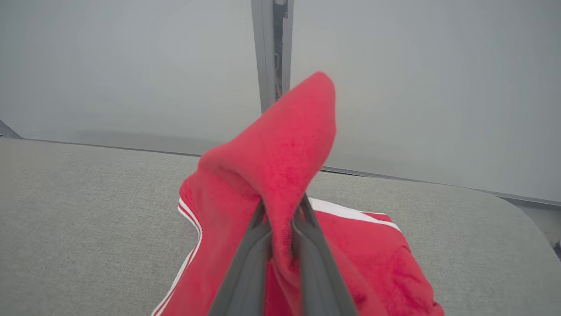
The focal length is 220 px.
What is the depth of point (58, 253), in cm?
22.8
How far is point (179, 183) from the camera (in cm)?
30.1
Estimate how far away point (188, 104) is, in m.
0.563
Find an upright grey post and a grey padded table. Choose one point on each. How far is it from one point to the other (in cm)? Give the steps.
Upright grey post: at (268, 43), depth ~ 42.0 cm
Grey padded table: at (87, 219), depth ~ 25.7 cm
Offset in the image plane ~ 36.6 cm
Depth offset = 42.0 - 25.7 = 16.3 cm
Total distance = sqrt(offset in the image plane**2 + depth offset**2) = sqrt(36.6**2 + 16.3**2) = 40.1 cm
